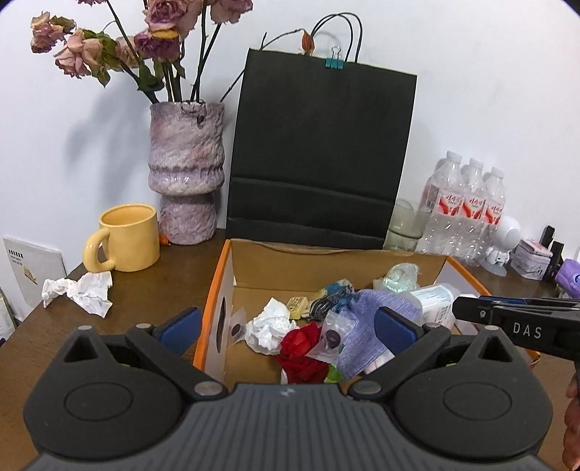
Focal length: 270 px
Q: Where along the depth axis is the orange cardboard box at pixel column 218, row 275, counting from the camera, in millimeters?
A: About 254 mm.
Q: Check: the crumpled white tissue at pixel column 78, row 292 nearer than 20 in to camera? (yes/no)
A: Yes.
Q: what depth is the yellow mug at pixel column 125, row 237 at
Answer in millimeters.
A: About 327 mm.
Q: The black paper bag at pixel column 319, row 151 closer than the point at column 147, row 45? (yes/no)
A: No.
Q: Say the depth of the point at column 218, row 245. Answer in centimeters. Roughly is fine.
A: About 46 cm.
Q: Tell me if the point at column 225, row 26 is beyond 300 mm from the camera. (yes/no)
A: Yes.
